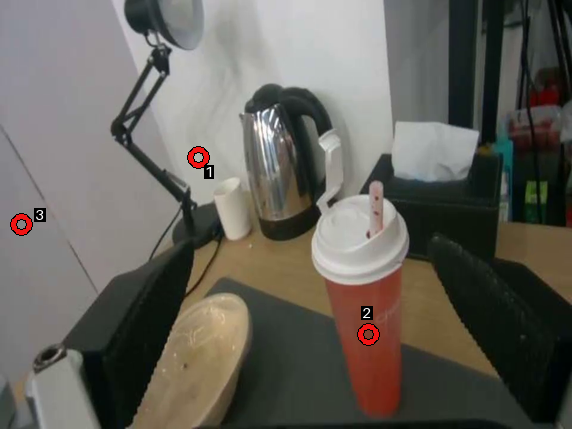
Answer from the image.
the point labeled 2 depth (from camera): 275mm
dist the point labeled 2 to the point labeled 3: 1095mm
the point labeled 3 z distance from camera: 892mm
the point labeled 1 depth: 997mm
